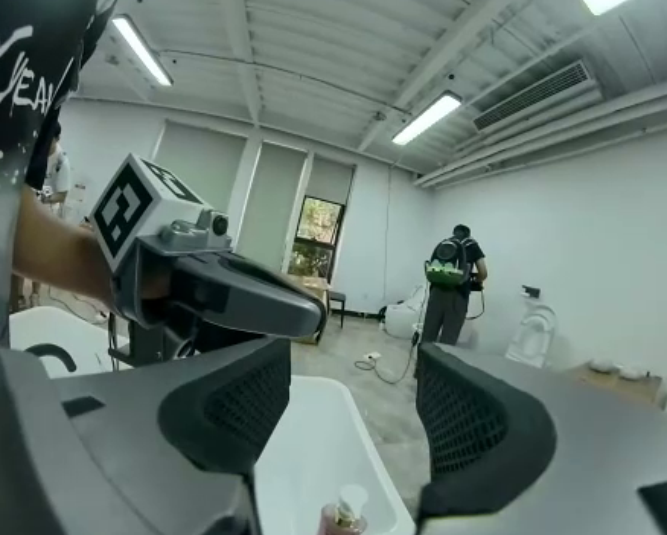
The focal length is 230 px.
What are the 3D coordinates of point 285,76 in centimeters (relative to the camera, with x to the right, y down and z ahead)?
(-63.3, -226.0, 218.2)

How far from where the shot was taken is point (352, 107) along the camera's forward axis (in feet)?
8.46

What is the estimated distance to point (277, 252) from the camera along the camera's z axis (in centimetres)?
388.4

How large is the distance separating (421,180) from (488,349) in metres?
2.87

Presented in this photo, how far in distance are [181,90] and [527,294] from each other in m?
5.44

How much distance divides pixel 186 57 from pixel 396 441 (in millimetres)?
4374

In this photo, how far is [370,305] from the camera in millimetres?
4188

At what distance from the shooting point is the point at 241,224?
366.2 cm

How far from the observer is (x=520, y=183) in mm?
2133

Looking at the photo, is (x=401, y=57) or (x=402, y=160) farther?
(x=402, y=160)

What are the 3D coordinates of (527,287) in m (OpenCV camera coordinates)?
(2.006, 0.273, 1.935)

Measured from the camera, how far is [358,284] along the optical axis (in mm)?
4111

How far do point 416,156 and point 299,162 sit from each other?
81.69 inches

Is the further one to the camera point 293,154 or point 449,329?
point 293,154

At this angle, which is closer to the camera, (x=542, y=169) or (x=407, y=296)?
(x=542, y=169)

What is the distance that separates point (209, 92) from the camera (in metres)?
2.67

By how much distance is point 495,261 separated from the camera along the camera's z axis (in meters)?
2.48

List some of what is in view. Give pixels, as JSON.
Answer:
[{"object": "bottle", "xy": [338, 529]}, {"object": "bathtub", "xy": [306, 459]}]
